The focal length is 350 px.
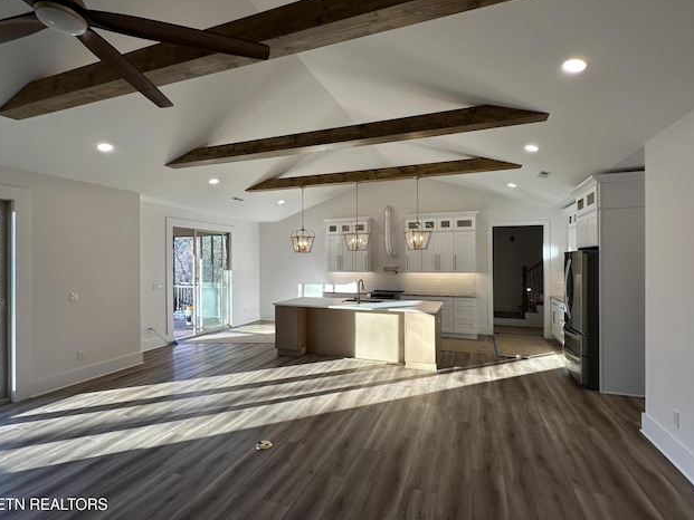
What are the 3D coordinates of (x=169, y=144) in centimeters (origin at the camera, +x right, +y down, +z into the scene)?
(-225, -147, 450)

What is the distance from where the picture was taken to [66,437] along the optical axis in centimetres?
317

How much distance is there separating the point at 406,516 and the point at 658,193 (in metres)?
3.19

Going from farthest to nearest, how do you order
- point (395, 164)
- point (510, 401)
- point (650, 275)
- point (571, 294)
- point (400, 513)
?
point (395, 164) > point (571, 294) > point (510, 401) > point (650, 275) > point (400, 513)

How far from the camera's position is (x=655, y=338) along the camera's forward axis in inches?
118

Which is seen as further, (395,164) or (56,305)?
(395,164)

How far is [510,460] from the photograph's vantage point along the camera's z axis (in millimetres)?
2732

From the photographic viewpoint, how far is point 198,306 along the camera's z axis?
296 inches

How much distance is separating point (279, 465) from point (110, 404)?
7.95 ft

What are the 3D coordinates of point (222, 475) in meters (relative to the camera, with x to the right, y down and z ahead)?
(-0.90, 1.58, 2.57)

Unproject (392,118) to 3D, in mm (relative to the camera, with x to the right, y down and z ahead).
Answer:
(549, -1690, 4215)

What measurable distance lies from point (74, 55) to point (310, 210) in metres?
6.32

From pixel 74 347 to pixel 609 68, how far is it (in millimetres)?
6234

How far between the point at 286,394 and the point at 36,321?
3.12 metres

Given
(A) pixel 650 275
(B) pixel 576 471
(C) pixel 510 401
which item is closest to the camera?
(B) pixel 576 471

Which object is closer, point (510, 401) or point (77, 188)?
point (510, 401)

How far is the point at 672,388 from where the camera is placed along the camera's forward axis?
2.74 metres

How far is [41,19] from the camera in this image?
59.4 inches

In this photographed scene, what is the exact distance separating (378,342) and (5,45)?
5085 millimetres

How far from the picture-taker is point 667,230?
2.79 metres

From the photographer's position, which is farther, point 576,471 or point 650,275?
point 650,275

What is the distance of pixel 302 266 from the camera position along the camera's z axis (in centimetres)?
915

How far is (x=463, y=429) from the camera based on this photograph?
3256 millimetres
